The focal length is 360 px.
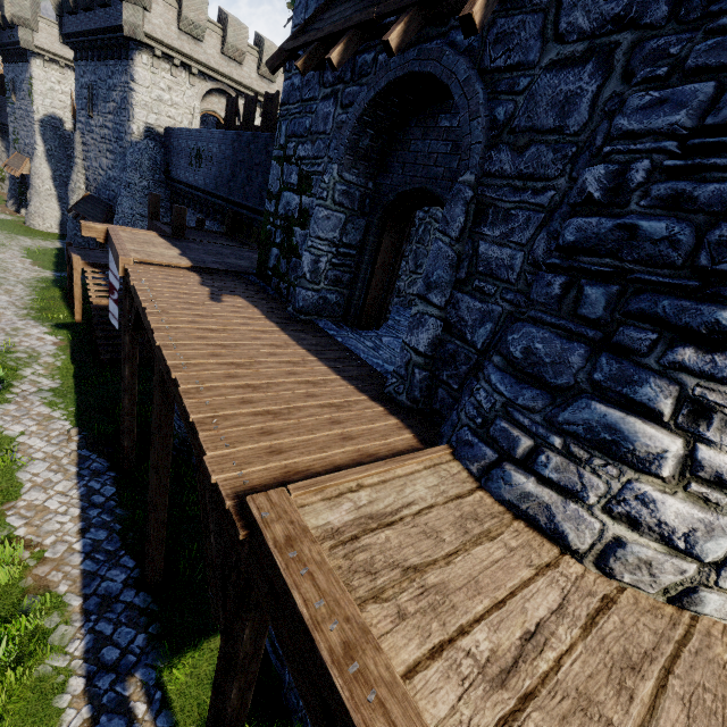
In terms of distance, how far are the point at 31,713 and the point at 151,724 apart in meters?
1.76

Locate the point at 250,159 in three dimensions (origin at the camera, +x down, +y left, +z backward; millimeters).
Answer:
(-7831, 4341, -13961)

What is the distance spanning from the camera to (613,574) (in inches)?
112

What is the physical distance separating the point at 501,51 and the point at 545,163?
1503mm

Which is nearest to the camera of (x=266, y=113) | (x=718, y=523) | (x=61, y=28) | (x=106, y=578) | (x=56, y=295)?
(x=718, y=523)

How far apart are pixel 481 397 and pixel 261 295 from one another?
19.9ft

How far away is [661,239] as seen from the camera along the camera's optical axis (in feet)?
9.21

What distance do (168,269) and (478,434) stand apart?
7.90 meters

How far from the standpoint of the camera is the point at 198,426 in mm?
3551

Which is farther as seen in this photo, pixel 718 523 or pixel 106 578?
pixel 106 578

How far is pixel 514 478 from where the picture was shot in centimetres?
337

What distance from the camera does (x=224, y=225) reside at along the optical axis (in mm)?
17297

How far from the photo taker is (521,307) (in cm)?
393

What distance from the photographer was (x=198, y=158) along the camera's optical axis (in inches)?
702

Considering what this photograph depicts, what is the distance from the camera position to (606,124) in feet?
10.7

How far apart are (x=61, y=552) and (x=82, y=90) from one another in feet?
98.2

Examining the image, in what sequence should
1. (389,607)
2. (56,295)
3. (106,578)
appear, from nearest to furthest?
(389,607)
(106,578)
(56,295)

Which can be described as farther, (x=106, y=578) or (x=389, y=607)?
(x=106, y=578)

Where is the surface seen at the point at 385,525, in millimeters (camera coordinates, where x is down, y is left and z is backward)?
(1260, -172, -2830)

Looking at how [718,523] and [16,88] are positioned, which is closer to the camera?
[718,523]

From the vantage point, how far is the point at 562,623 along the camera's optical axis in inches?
95.1

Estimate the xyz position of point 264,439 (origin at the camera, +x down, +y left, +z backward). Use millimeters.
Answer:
(755, 994, -3635)

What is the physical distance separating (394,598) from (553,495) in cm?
171
